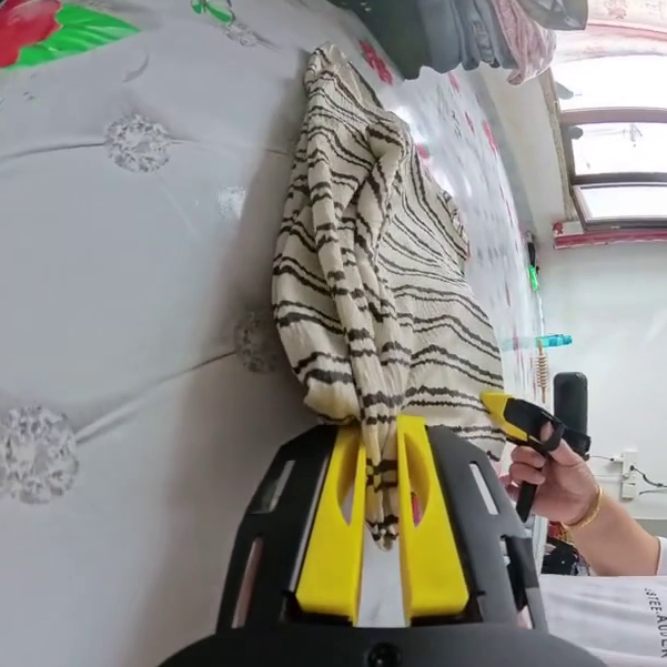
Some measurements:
pixel <293, 395> z distance from camera:
17.5 cm
depth to pixel <453, 172>:
57.3 cm
pixel <273, 192> depth (from camera):
19.1 cm
more distant: pixel <180, 169> or pixel <509, 144>:
pixel <509, 144>
